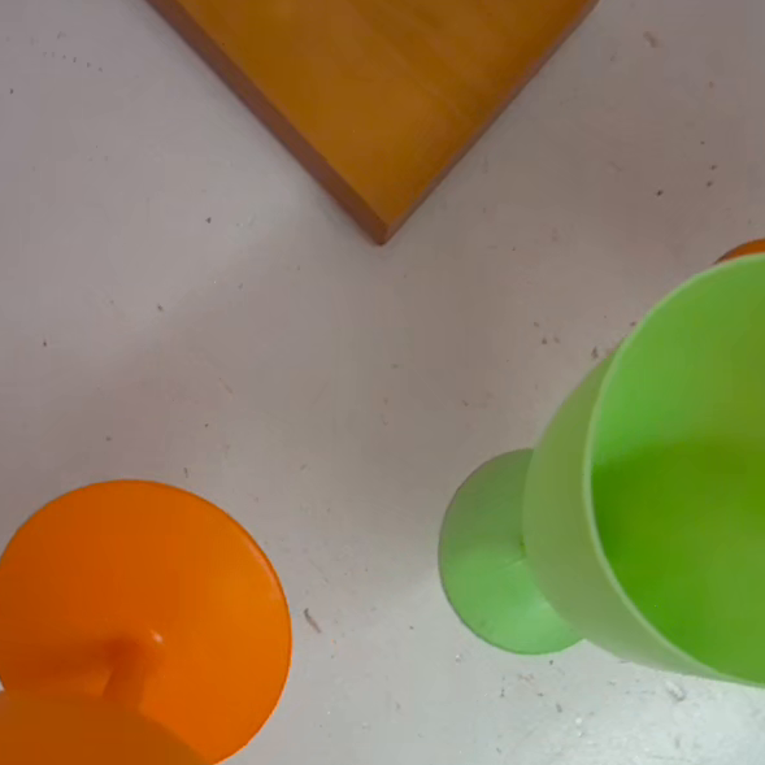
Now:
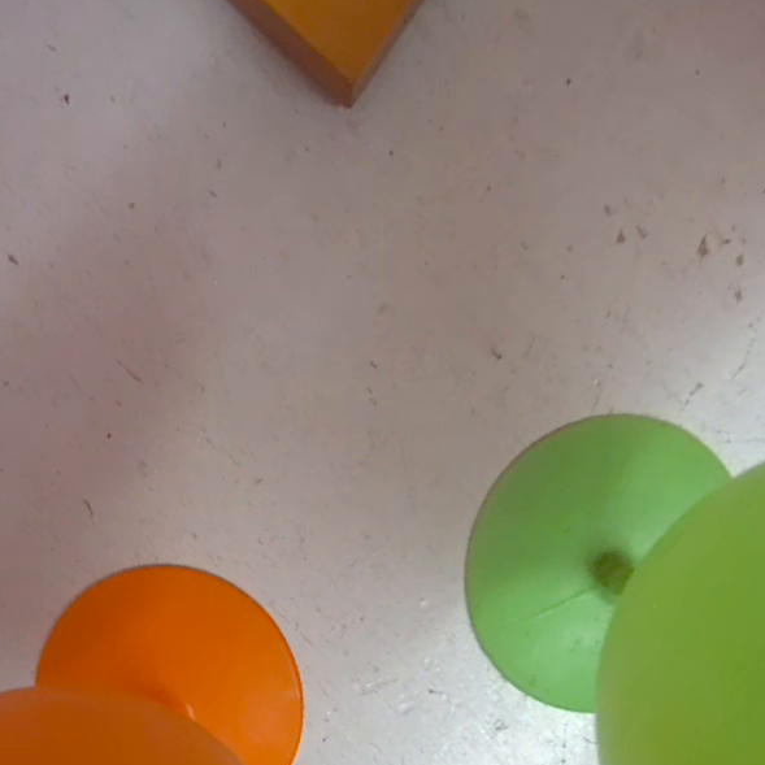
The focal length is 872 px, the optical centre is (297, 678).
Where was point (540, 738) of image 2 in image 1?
[486, 671]
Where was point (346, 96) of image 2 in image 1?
[381, 239]
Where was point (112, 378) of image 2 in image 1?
[213, 389]
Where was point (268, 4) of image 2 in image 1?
[342, 179]
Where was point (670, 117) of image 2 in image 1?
[573, 277]
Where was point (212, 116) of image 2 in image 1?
[297, 242]
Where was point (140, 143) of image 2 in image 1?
[251, 252]
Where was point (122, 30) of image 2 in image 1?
[248, 189]
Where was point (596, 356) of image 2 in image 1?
[528, 411]
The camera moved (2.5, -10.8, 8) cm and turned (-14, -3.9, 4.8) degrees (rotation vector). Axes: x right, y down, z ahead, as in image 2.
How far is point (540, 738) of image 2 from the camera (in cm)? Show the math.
Same point in image 1: (486, 671)
Lens distortion: small
With the camera's turn undone = (486, 671) rotated by (14, 3.9, -4.8) degrees = (547, 432)
Shift in y = 432 − 738 = -306 px
Pixels from centre = 432 − 678 = -246 px
Depth = (focal length × move down − pixels from centre × move ahead) / shift = (872 × (-10.8) − (-246) × 8) / (-306) = (-9417.6 − (-1968)) / (-306) = -7449.6 / (-306) = 24.3 cm
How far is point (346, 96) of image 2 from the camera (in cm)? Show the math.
Same point in image 1: (381, 239)
Lens distortion: small, but non-square pixels can throw off triangulation
Depth by eye ≈ 19.5 cm
